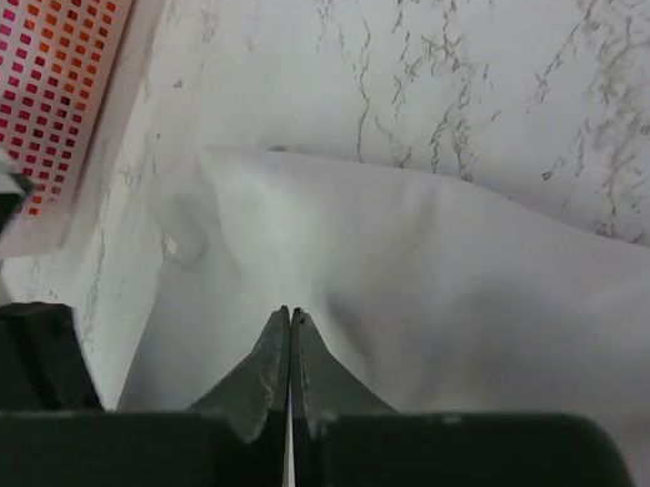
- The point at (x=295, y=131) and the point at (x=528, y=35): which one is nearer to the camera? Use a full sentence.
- Measured from the camera, the closer of the point at (x=295, y=131) and the point at (x=528, y=35) is the point at (x=528, y=35).
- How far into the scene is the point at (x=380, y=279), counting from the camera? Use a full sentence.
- The point at (x=380, y=279) sits 0.161m from the camera.
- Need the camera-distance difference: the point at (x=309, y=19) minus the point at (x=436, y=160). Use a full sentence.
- The depth of the point at (x=309, y=19) exceeds that of the point at (x=436, y=160) by 0.065m.
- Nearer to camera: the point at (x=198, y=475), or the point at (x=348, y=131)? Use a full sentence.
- Of the point at (x=198, y=475) and the point at (x=348, y=131), the camera is closer to the point at (x=198, y=475).
